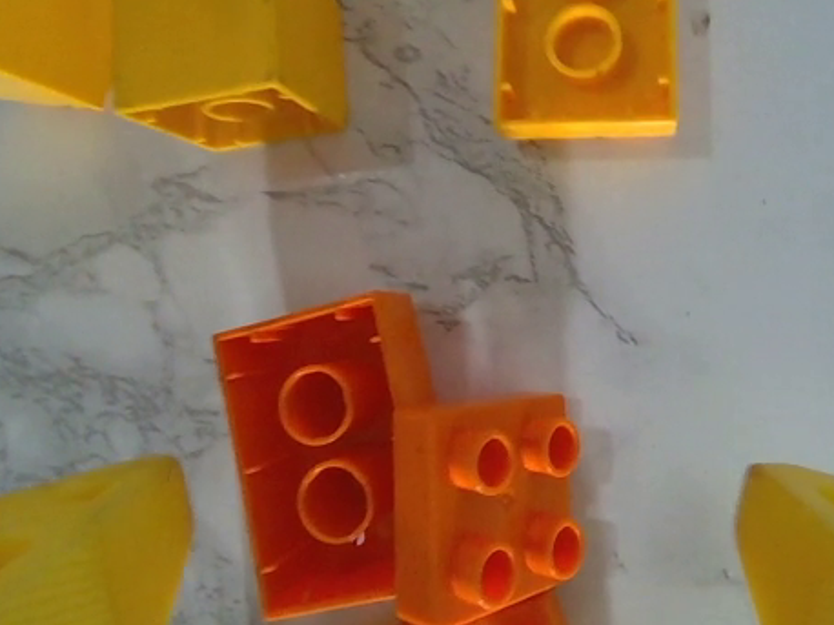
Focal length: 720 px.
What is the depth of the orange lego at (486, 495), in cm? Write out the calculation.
Physical size ≈ 2.9 cm
Endpoints: (483, 404), (490, 612)
Apparent size = √((490 - 483)² + (612 - 404)²) = 208 px
Distance = focal length × physical size / apparent size = 720 × 2.9 / 208 = 10.0 cm
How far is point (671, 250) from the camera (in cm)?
13.0
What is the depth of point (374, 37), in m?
0.15
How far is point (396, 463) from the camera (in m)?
0.11
